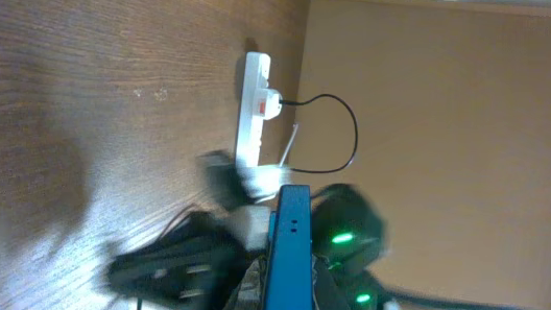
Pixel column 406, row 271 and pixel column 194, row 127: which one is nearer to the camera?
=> pixel column 194, row 127
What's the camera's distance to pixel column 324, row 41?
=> 0.917 metres
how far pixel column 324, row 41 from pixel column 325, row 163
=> 0.339 metres
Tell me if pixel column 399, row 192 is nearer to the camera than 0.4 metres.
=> nope
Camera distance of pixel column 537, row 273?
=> 0.828 metres
